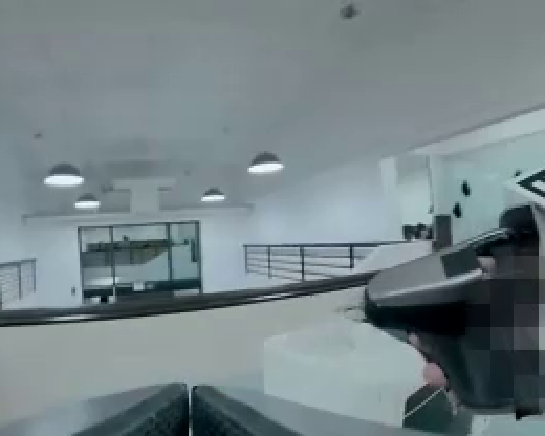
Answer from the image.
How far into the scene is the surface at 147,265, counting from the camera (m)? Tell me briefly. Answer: 6.67 m from the camera.
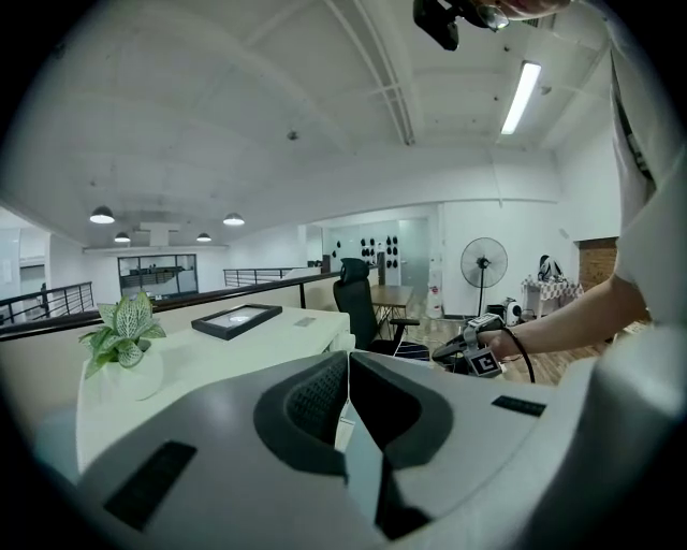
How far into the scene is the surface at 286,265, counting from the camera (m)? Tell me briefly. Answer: 4.74 m from the camera.
